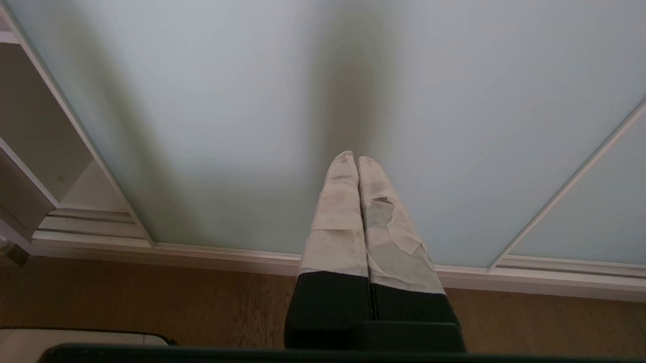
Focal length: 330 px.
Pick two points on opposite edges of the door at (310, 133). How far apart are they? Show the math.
True size: about 82.4 cm
Edge pixels: (88, 133), (608, 133)
Size in pixels = 608 - 88 = 520 px
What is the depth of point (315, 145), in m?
0.531
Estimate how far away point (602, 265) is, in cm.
81.8
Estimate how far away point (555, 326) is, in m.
0.829
